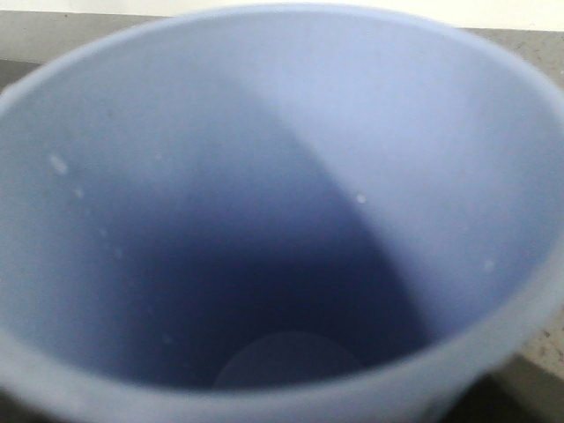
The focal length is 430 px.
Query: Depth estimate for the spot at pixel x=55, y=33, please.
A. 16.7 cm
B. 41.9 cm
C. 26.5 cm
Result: B
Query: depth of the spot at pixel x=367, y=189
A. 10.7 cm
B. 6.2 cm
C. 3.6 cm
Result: A
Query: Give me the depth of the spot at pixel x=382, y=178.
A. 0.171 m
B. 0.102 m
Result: B
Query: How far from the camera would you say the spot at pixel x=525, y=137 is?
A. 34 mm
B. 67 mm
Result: B
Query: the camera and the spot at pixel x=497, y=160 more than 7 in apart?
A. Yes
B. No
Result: B
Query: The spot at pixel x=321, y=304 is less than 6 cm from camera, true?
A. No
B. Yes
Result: A
